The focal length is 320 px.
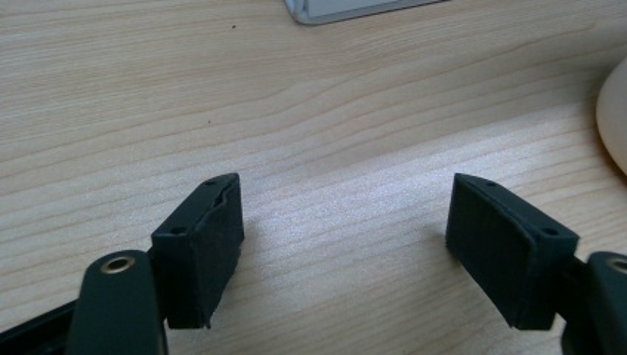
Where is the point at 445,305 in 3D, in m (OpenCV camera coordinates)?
(0.040, 0.038, 0.095)

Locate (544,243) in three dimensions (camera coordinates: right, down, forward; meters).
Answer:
(0.044, 0.013, 0.060)

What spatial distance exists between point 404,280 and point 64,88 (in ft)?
0.52

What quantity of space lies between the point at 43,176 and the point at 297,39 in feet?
0.39

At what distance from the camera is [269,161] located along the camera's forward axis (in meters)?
0.12

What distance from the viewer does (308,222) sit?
0.11 m

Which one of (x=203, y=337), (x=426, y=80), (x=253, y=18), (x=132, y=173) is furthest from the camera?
(x=253, y=18)

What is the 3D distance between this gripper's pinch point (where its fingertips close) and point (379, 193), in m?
0.01

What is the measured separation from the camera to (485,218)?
0.07m

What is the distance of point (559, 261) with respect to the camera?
2.40 inches

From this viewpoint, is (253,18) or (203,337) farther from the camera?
(253,18)

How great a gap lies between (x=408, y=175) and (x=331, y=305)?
5.3 cm

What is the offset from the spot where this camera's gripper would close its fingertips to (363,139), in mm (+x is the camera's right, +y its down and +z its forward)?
(9, -21, 12)

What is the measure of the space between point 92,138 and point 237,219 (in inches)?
3.17

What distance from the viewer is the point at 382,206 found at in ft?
0.36

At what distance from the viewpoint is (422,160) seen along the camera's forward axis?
0.12 meters

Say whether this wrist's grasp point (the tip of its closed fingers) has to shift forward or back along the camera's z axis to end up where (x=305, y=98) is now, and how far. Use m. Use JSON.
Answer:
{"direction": "forward", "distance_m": 0.022}

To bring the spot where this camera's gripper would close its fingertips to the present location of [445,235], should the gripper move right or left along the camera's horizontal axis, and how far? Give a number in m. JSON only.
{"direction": "right", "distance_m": 0.034}

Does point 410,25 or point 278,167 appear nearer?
point 278,167

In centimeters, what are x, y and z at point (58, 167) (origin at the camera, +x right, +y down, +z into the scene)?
(-9.4, -0.3, 11.8)

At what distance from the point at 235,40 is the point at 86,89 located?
2.71 inches

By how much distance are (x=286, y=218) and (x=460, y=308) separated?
60mm

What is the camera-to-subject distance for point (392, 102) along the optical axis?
0.13 m

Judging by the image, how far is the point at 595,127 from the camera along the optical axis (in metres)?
0.13

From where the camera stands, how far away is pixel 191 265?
6.3 centimetres

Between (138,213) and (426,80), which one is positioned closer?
(138,213)

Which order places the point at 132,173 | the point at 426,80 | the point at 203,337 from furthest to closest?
the point at 426,80, the point at 132,173, the point at 203,337
